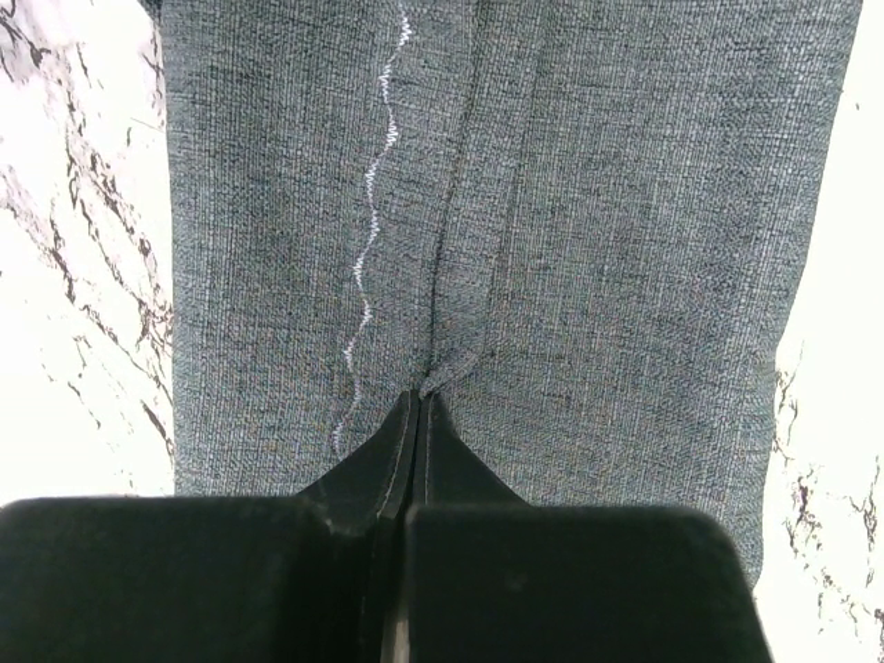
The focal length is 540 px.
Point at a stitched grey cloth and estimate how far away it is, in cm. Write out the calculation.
Pixel: (572, 234)
Endpoints: (173, 192), (793, 291)
Apparent span = sqrt((793 - 173)^2 + (291 - 192)^2) = 628 px
Actual span: about 15.8 cm
Distance = focal length * actual span / apparent span = 540 * 15.8 / 628 = 13.6 cm
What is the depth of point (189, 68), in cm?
12.7
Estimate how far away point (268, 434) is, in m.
0.154
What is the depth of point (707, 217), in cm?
13.4
